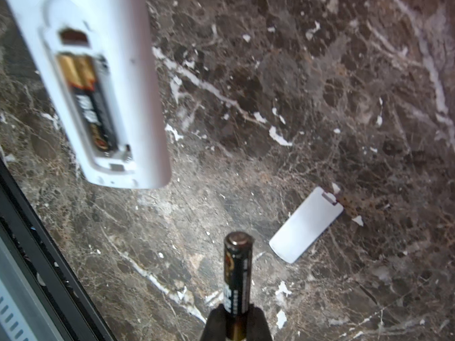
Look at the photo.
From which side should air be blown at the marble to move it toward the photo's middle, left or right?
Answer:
right
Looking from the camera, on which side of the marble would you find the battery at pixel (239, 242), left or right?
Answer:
left
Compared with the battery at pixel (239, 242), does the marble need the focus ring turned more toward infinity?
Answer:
yes
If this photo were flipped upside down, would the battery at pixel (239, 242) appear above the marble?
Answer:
yes
